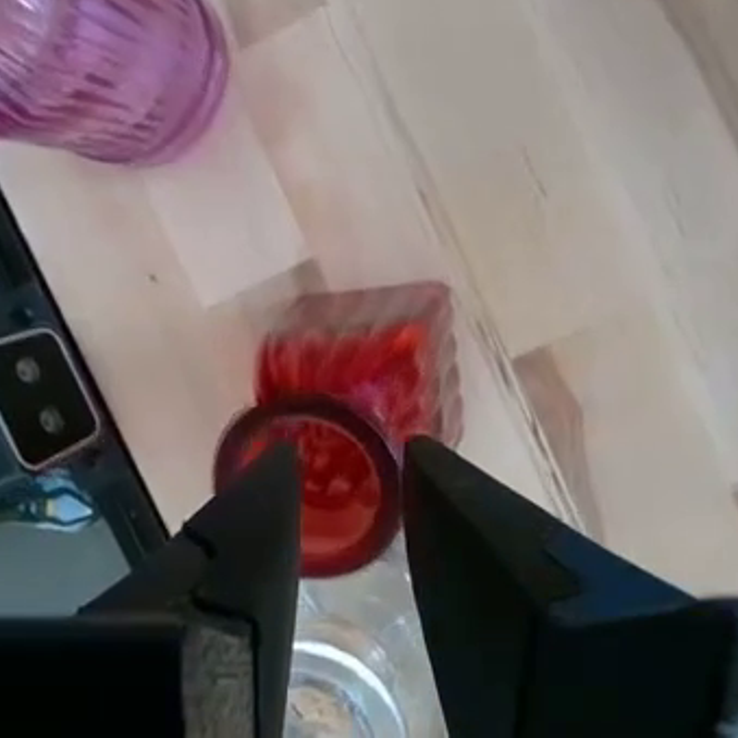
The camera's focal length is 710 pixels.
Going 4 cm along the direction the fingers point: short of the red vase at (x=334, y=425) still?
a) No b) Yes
a) No
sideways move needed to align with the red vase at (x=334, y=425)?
left 0.1 cm
